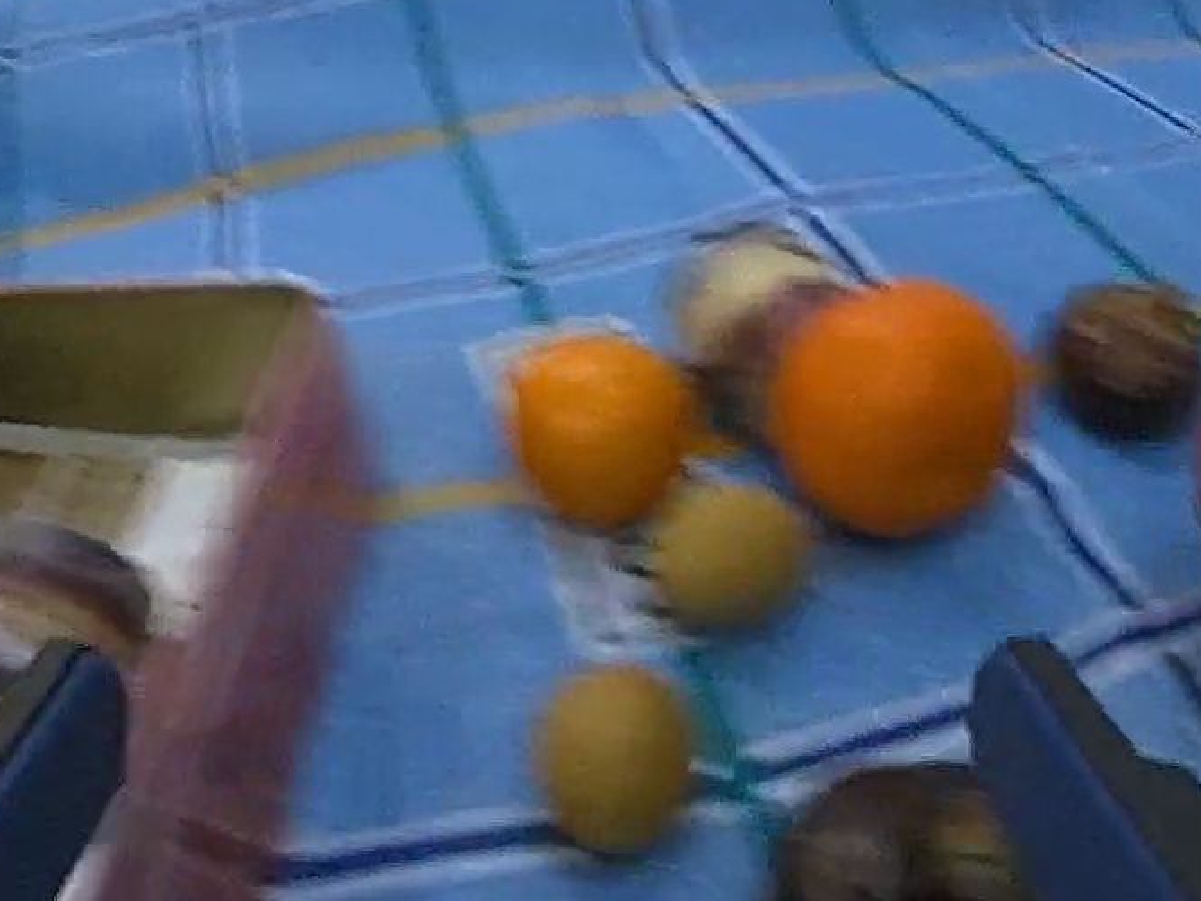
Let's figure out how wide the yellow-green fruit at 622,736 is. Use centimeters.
2.2 centimetres
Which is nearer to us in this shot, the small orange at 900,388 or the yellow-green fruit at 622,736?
the yellow-green fruit
